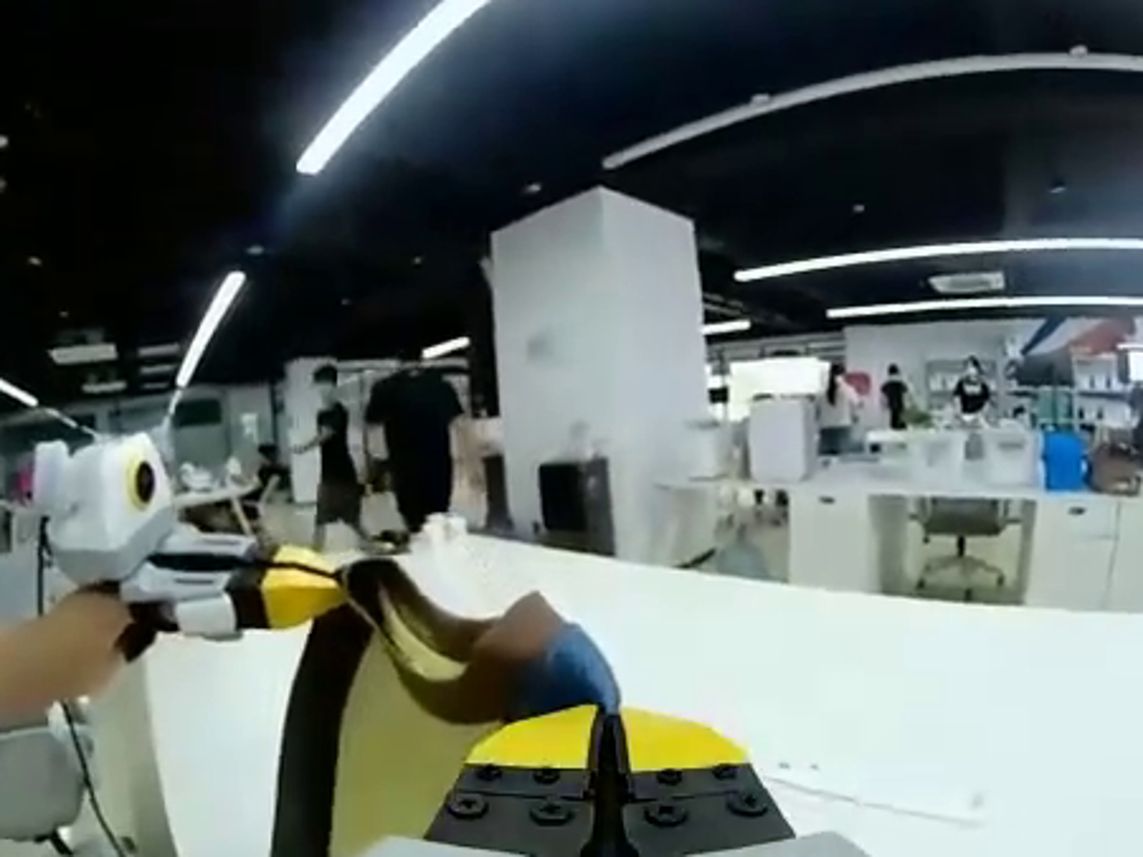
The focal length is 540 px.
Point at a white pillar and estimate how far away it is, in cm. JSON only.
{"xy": [596, 277], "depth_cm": 303.6}
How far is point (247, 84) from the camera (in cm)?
161.2
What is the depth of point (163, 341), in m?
4.446
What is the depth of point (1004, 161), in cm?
238.6
